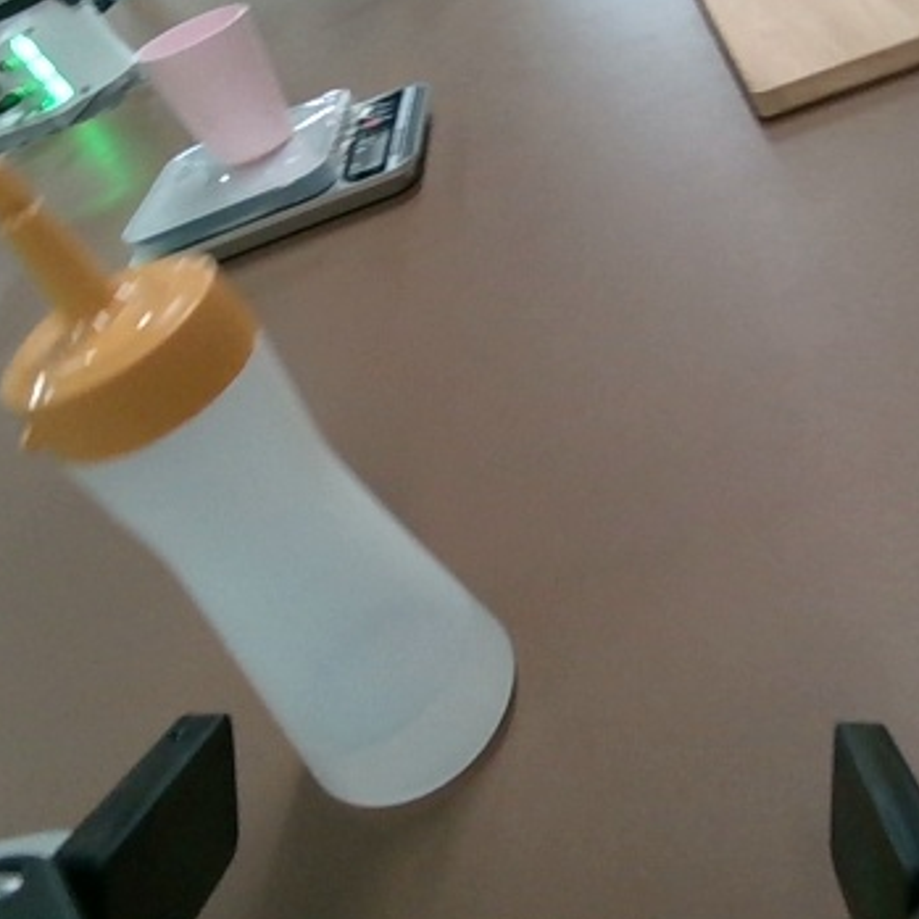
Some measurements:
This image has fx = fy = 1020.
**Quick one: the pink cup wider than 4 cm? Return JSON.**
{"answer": true}

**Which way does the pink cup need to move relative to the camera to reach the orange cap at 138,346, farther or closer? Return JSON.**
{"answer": "closer"}

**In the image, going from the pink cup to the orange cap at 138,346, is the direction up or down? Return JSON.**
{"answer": "down"}

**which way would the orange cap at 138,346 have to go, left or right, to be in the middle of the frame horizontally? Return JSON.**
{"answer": "right"}

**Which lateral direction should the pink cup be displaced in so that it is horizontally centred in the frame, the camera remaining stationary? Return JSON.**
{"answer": "right"}

